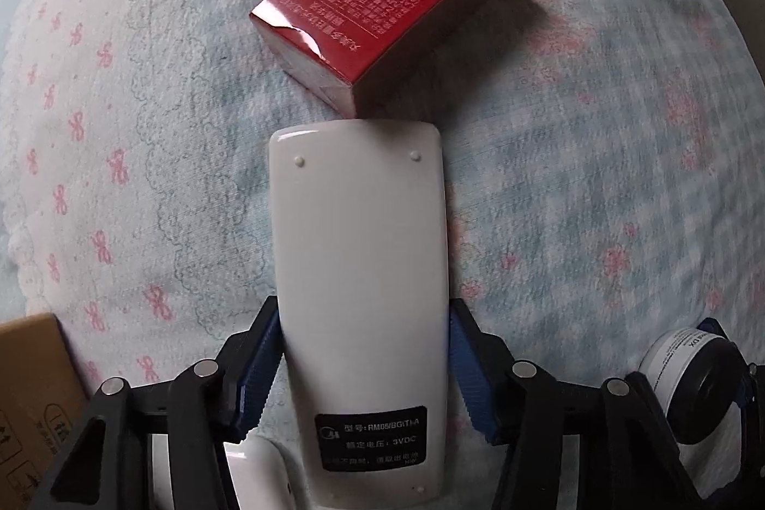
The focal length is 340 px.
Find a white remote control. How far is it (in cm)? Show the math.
Position in the image: (355, 189)
Edge pixels: (280, 318), (448, 309)
Span in the image = sqrt((448 - 280)**2 + (318 - 309)**2) = 168 px
Real span ~ 5.6 cm
Distance = focal length * real span / span in the image = 340 * 5.6 / 168 = 11.3 cm
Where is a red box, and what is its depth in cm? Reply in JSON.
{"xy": [346, 24], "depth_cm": 8.0}
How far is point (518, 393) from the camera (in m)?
0.07
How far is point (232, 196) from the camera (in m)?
0.12
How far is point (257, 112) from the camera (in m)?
0.12
